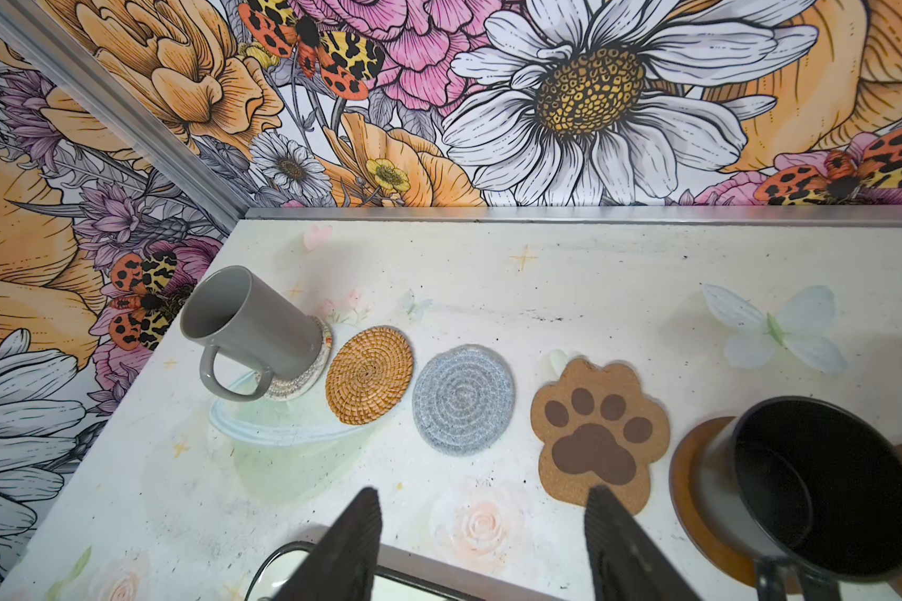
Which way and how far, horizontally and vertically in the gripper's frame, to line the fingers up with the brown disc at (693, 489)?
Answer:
16.1 centimetres right; 14.8 centimetres down
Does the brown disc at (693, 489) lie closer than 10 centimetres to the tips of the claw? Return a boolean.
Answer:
false
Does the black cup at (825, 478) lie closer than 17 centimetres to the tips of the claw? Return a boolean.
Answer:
false
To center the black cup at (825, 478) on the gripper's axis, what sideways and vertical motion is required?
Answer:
23.2 centimetres right; 11.5 centimetres down
